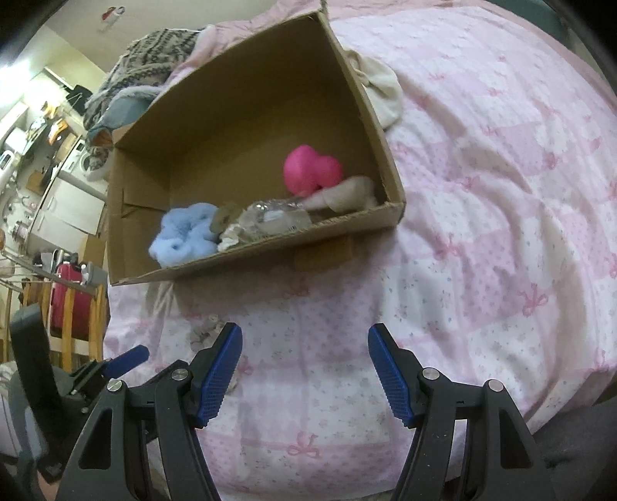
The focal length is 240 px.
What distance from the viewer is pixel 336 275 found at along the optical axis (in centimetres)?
19.0

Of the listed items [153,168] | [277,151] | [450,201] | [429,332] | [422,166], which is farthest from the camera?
[153,168]

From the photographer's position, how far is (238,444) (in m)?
0.155

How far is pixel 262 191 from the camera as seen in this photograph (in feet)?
0.774

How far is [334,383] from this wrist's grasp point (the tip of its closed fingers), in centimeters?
6.1

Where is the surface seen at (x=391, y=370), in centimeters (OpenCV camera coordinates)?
(3.3, 4.0, 8.1)

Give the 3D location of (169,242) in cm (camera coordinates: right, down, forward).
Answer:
(-13.2, -2.4, 20.1)

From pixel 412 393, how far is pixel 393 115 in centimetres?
27.6

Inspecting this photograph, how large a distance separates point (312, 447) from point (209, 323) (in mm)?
157

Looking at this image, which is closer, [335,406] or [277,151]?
[335,406]

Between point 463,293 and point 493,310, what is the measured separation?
0.093 feet

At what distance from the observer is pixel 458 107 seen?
0.190 meters

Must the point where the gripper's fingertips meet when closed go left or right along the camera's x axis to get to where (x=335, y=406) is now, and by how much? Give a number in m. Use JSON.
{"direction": "right", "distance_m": 0.020}

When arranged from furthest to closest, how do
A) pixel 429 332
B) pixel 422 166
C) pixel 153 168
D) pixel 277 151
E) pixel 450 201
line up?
pixel 153 168
pixel 277 151
pixel 422 166
pixel 450 201
pixel 429 332

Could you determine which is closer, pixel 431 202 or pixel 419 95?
pixel 431 202

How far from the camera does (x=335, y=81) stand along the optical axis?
0.649ft

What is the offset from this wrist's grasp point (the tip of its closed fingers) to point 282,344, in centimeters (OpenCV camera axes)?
(-2.2, 2.8, 6.3)

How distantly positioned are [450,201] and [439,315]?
106 millimetres

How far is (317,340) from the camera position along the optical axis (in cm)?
17.9

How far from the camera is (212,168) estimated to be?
0.867 ft

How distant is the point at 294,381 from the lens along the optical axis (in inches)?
6.86

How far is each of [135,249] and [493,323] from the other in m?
0.364

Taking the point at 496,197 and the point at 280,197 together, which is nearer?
the point at 496,197

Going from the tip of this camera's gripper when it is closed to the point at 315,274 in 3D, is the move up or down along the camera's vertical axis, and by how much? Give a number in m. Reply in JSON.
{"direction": "up", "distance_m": 0.030}

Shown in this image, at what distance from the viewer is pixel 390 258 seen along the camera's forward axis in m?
0.175

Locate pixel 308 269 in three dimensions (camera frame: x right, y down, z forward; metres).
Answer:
(0.002, 0.002, 0.201)

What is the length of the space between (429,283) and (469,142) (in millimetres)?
163
